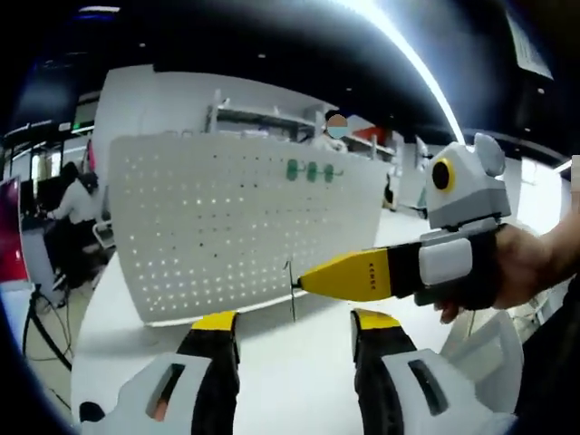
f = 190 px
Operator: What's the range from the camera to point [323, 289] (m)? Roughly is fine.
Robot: 0.10
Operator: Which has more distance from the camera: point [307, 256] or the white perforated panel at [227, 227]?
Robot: point [307, 256]
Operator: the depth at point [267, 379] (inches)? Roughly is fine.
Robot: 9
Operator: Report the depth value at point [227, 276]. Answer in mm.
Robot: 360
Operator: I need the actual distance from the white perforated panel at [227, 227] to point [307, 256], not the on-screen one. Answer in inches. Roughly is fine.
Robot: 9
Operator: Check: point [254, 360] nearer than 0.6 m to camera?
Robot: yes
